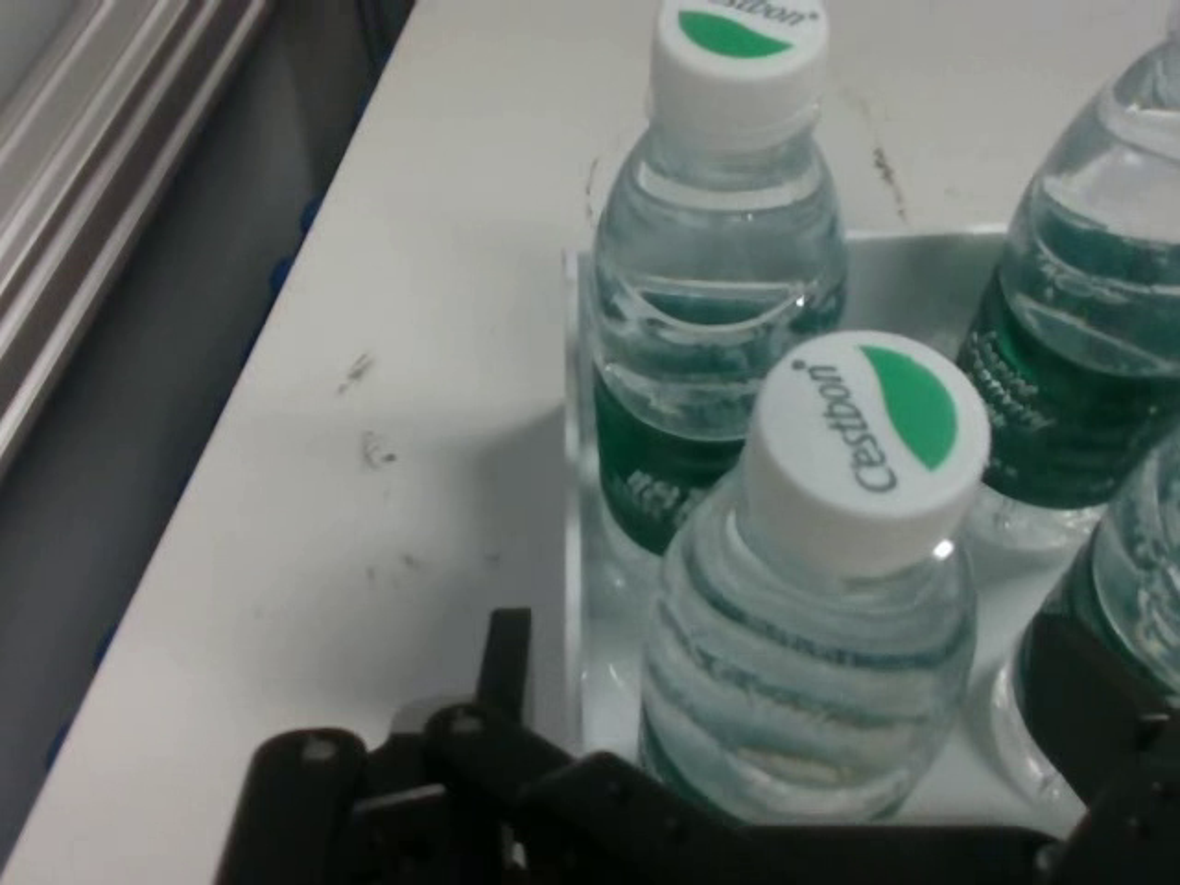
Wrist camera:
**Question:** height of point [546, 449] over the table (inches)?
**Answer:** 0.0 inches.

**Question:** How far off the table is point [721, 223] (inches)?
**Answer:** 6.1 inches.

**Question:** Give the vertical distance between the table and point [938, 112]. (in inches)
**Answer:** 0.0 inches.

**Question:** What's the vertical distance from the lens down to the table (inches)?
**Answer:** 12.5 inches.

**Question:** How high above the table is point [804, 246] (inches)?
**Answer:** 5.7 inches.

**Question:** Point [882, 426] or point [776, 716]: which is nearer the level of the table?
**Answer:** Point [776, 716].

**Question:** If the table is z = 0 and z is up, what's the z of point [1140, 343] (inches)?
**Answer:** 4.3 inches.

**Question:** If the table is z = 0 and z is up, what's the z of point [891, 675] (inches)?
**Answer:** 5.9 inches.

